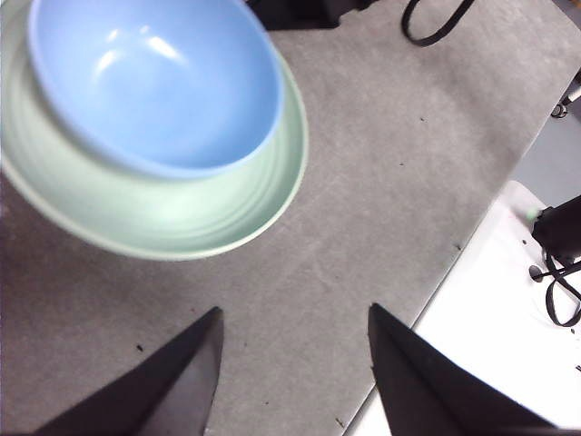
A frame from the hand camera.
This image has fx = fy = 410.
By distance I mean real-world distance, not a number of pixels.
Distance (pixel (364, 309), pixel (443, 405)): 29.7 cm.
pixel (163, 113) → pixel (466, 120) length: 39.5 cm.
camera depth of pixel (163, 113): 28.1 cm.
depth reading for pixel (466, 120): 52.6 cm.
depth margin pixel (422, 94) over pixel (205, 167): 23.4 cm.
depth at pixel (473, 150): 50.8 cm.
